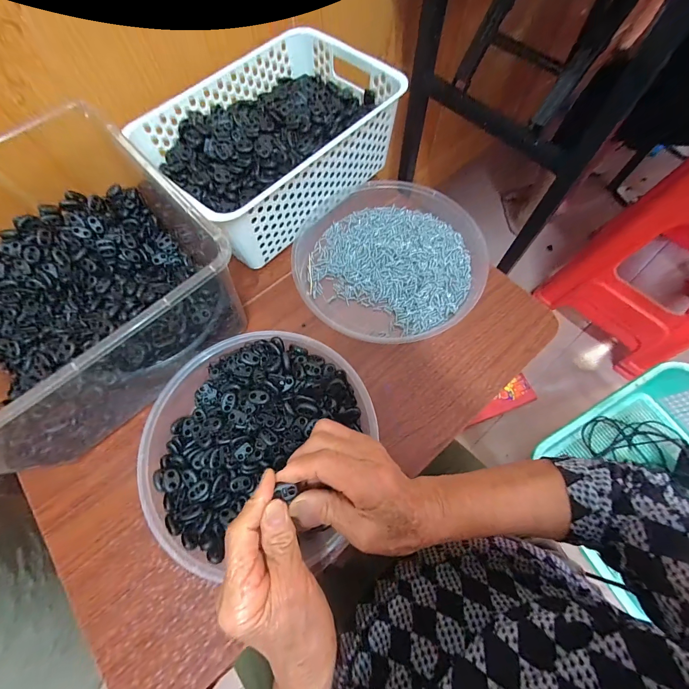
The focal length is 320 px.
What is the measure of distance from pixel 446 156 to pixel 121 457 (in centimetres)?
116.3

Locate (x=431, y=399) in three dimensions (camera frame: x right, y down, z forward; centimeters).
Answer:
(9.6, 6.1, 35.6)

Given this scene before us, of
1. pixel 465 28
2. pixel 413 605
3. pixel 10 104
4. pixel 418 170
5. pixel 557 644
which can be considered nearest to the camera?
pixel 557 644

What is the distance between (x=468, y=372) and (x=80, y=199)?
0.520 metres

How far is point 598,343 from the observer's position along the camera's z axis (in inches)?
38.31

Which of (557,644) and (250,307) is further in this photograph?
(250,307)

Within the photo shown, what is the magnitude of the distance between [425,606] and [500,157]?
131.2 cm

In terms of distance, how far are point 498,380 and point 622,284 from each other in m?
0.716

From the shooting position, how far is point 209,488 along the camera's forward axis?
0.307 metres

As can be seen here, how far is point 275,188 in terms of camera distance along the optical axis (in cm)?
34.7

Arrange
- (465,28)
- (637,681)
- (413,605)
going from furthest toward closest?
(465,28) > (413,605) > (637,681)

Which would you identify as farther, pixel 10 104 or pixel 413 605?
pixel 10 104

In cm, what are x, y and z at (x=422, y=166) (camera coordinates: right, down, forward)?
(25.3, -58.1, 105.4)

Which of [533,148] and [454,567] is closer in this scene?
[454,567]

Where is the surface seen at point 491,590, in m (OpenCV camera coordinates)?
(0.132, 0.220, 0.288)

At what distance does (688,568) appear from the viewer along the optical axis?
0.654ft

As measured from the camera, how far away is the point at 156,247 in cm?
42.7

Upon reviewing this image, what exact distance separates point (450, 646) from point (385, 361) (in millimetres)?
255

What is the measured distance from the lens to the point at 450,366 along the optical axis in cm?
37.9

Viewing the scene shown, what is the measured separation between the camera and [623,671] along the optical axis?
0.182 m

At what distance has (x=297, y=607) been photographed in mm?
198

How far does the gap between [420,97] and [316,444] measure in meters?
0.745

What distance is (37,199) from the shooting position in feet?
1.399
